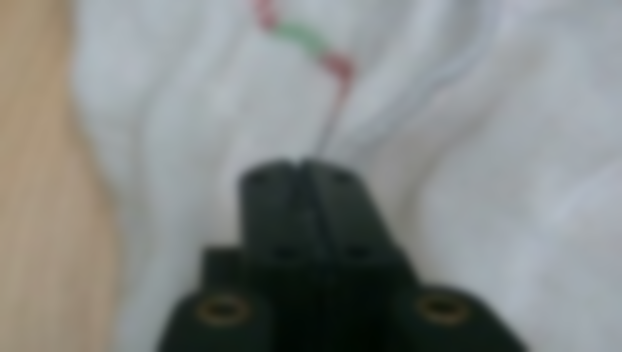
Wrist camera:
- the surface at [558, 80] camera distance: 6.0 inches
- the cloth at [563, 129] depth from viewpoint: 5.8 inches
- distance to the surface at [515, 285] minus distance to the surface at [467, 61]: -1.2 inches
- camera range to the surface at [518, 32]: 6.2 inches
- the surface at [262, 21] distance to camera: 6.5 inches
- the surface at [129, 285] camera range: 5.1 inches
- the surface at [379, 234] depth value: 3.5 inches
